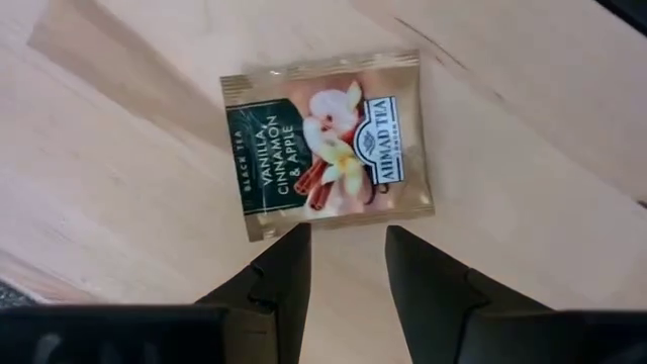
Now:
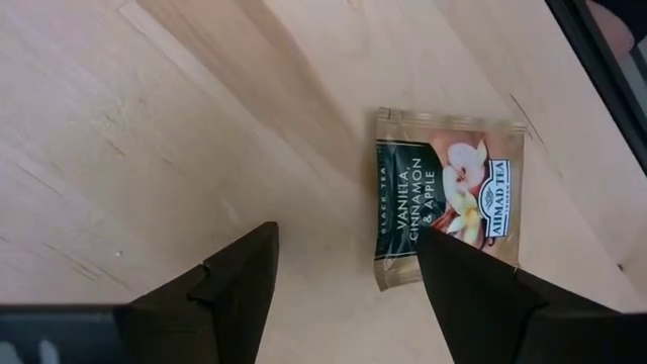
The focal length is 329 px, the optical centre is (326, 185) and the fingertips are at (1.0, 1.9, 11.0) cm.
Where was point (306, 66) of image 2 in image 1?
[155, 54]
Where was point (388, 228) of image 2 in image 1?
[254, 186]
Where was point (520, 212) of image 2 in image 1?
[421, 152]
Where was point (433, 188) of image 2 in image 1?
[294, 142]
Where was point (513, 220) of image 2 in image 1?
[409, 162]
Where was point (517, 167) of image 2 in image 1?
[409, 101]
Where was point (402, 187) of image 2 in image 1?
[261, 146]
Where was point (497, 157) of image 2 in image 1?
[377, 96]
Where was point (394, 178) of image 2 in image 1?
[253, 138]
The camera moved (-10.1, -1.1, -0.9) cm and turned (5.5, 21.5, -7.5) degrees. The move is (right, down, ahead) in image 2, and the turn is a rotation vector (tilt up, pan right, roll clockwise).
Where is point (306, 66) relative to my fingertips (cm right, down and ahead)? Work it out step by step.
Match in image 1: (155, 54)
Lens distortion: small
With the camera's turn undone = (155, 54) rotated by (-5.5, -21.5, 7.5) degrees = (-12, 18)
Disparity in x = -12 − 306 = -318 px
Pixels from centre = -12 − 326 = -338 px
Depth = (focal length × move right − pixels from centre × move ahead) / disparity = (329 × (-10.1) − (-338) × (-0.9)) / (-318) = (-3322.9 − 304.2) / (-318) = -3627.1 / (-318) = 11.4 cm
Right of the camera = (x − centre x) × depth / focal length = (306 − 326) × 11.4 / 329 = -0.7 cm
Down from the camera = (y − centre y) × depth / focal length = (66 − 185) × 11.4 / 329 = -4.1 cm
From the fingertips = (right, down, depth) − fingertips = (-0.7, -4.1, 11.4) − (1.0, 1.9, 11.0) = (-1.7, -6.0, 0.4) cm
Would the fingertips close on that exact spot? no
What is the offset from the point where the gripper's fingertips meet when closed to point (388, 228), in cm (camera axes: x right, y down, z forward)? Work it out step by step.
Match in image 1: (254, 186)
Lens distortion: small
With the camera's turn undone = (254, 186) rotated by (-5.5, -21.5, 7.5) degrees = (103, 201)
Disparity in x = 103 − 388 = -285 px
Pixels from centre = 103 − 326 = -223 px
Depth = (focal length × move right − pixels from centre × move ahead) / disparity = (329 × (-10.1) − (-223) × (-0.9)) / (-285) = (-3322.9 − 200.7) / (-285) = -3523.6 / (-285) = 12.4 cm
Right of the camera = (x − centre x) × depth / focal length = (388 − 326) × 12.4 / 329 = 2.3 cm
Down from the camera = (y − centre y) × depth / focal length = (228 − 185) × 12.4 / 329 = 1.6 cm
From the fingertips = (right, down, depth) − fingertips = (2.3, 1.6, 12.4) − (1.0, 1.9, 11.0) = (1.3, -0.3, 1.4) cm
Would the fingertips close on that exact spot? maybe
